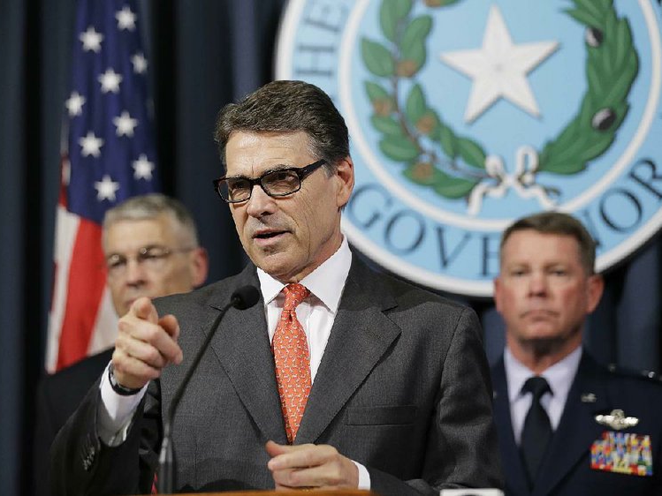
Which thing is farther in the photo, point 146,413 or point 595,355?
point 595,355

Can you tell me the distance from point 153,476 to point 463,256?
2070mm

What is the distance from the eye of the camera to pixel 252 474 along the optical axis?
7.20 feet

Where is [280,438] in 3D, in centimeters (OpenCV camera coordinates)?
(-10, 38, 221)

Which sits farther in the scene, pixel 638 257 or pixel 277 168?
pixel 638 257

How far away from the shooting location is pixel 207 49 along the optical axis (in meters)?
4.42

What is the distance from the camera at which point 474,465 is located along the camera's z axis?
2.23m

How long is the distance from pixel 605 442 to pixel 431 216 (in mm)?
1072

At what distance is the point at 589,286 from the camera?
3825mm

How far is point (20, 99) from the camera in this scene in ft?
14.4

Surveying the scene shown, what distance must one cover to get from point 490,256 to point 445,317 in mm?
1761

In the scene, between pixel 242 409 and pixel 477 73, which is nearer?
pixel 242 409

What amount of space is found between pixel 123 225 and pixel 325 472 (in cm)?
231

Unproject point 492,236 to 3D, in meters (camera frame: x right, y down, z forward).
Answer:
(0.60, -0.04, 4.14)

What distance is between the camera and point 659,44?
4114 millimetres

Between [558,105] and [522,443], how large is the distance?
4.29 feet

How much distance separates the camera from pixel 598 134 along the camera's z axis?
4.13m

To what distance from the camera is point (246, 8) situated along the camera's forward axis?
170 inches

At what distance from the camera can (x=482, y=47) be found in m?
4.23

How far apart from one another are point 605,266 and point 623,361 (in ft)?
1.21

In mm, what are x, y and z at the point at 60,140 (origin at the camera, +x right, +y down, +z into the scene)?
(-1093, -434, 4473)
